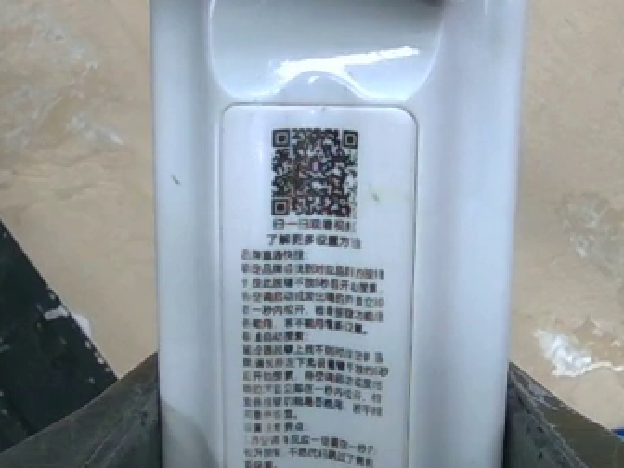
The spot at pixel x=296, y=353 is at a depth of 10.2 centimeters.
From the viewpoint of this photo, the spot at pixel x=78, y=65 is 37.1 centimeters away.
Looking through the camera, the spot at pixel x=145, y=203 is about 34.9 centimeters away.
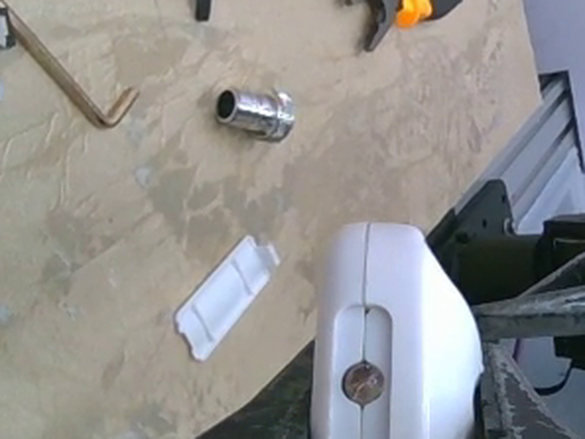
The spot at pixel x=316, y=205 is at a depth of 41.8 centimeters.
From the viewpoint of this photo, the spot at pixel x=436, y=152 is 52.6 centimeters away.
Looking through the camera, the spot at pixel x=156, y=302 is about 33.2 centimeters away.
